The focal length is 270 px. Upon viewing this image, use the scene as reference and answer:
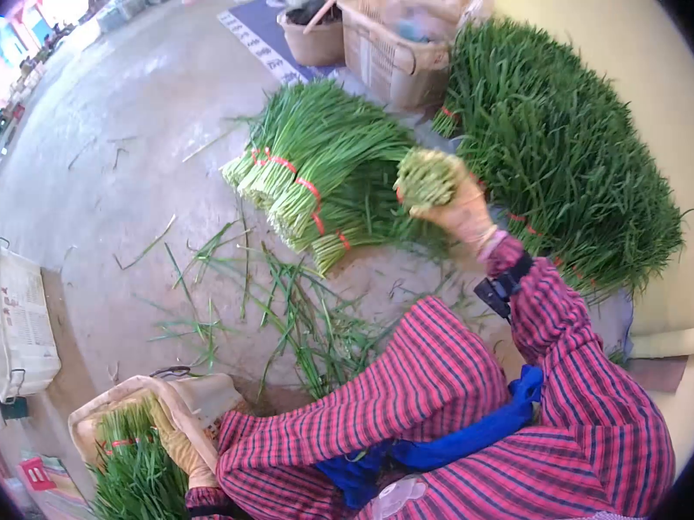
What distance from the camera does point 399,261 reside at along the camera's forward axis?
0.755 meters

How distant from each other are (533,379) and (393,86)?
910 mm

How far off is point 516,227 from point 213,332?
1008 millimetres

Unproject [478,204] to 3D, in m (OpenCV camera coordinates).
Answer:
(0.193, -0.080, 0.352)

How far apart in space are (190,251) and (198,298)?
0.155 m

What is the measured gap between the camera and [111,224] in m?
0.758

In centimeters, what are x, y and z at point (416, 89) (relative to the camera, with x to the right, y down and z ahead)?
(24.9, -58.9, 76.6)

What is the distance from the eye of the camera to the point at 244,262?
74.3 cm

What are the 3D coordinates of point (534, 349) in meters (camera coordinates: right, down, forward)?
(0.270, 0.130, 0.298)

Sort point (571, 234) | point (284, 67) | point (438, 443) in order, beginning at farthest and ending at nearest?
point (284, 67) → point (571, 234) → point (438, 443)

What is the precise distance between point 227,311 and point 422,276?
577 mm

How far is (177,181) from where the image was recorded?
80.3 centimetres

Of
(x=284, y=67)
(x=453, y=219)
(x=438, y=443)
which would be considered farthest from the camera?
(x=284, y=67)

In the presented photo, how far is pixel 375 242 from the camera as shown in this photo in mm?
740

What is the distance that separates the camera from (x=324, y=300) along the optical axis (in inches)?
28.33

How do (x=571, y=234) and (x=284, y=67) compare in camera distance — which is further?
(x=284, y=67)

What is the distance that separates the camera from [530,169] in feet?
1.769

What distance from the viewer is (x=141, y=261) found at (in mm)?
756

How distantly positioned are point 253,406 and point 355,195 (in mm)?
652

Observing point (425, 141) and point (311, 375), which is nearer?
point (311, 375)

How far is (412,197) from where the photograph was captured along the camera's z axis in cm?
35.6

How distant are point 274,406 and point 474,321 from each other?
630 mm
